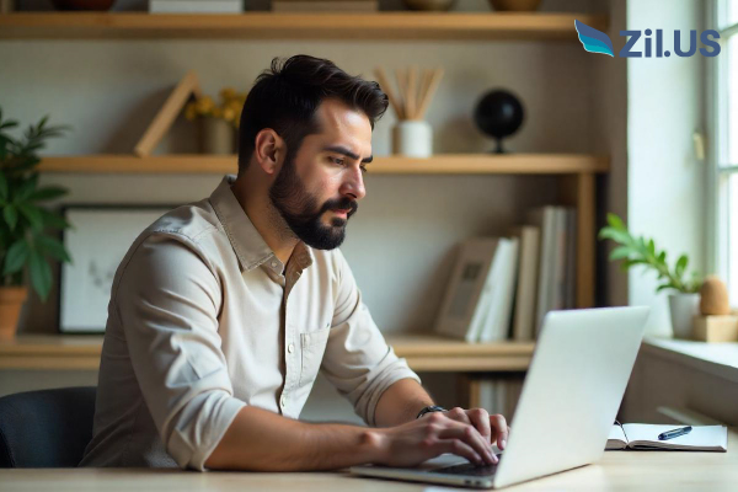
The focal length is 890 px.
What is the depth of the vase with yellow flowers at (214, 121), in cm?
277.3
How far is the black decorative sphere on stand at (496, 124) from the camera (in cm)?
279.3
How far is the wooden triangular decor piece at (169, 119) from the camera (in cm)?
274.6
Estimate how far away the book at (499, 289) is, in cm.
274.6
